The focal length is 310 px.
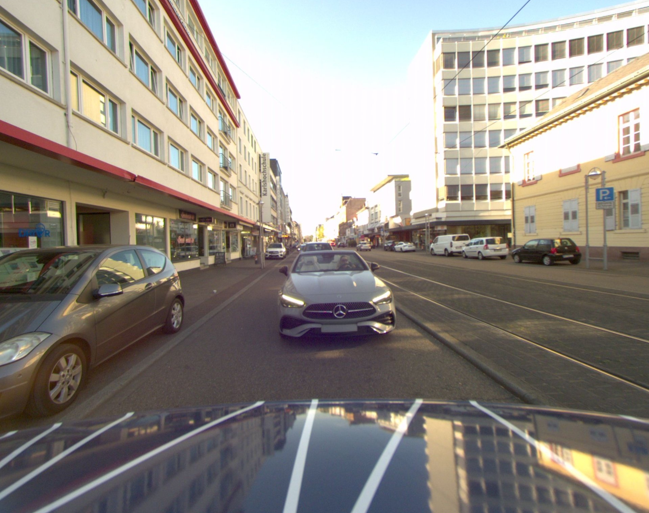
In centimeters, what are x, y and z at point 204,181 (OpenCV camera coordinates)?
(-785, -489, 1969)

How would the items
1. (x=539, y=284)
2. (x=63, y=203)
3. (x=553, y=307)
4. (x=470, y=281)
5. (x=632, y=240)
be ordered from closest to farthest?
(x=553, y=307) → (x=63, y=203) → (x=539, y=284) → (x=470, y=281) → (x=632, y=240)

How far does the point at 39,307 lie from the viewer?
3.06 metres

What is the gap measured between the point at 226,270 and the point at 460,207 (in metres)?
29.9

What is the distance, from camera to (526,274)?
14121mm

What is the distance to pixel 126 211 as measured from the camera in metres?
10.9

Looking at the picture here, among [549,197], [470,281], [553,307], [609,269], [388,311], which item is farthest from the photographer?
[549,197]

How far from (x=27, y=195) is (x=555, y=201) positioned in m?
26.4

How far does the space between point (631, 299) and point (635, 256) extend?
39.6 ft

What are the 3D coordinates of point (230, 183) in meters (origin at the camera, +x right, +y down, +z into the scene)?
(-8.13, -6.32, 26.09)

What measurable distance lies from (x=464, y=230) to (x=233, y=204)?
108 ft

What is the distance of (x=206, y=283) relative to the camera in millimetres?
13004

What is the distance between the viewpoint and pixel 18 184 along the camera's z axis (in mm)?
6678

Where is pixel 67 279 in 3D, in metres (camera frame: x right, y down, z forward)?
(-3.74, 0.33, 4.37)

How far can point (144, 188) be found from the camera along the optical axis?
899 cm

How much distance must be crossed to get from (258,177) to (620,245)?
120ft

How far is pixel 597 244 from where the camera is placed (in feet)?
59.5

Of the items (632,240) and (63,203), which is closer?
(63,203)

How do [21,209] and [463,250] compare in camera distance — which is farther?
[463,250]

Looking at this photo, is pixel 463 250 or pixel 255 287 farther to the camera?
pixel 463 250

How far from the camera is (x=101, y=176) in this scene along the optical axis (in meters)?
7.06

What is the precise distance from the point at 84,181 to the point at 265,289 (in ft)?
20.7

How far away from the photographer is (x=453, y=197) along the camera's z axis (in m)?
37.9
